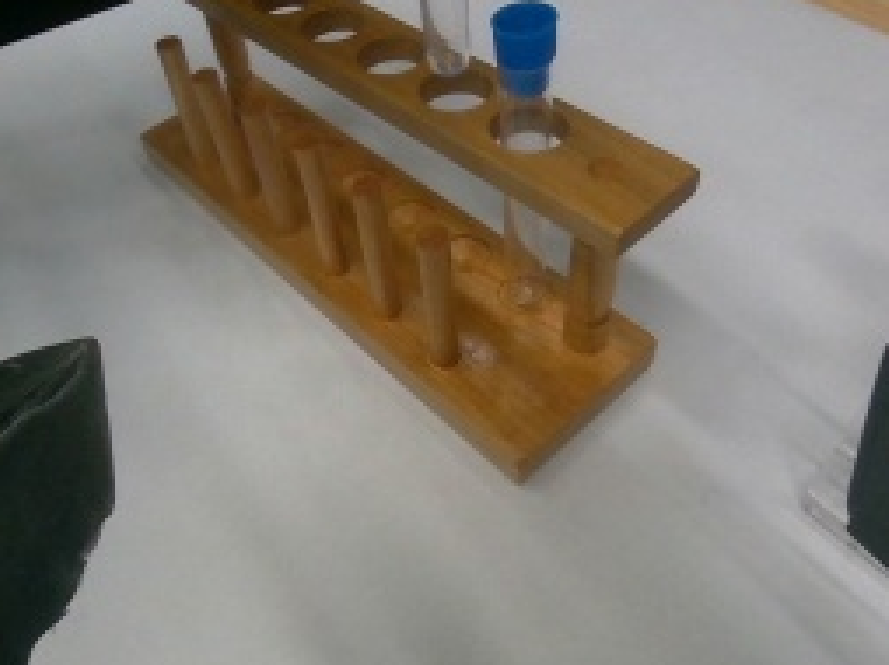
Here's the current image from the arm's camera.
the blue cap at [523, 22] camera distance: 18.8 centimetres
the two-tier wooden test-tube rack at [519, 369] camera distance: 25.0 centimetres
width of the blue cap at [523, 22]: 1.4 centimetres
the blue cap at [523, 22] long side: 2.2 centimetres
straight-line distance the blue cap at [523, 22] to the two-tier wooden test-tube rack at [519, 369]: 10.9 centimetres
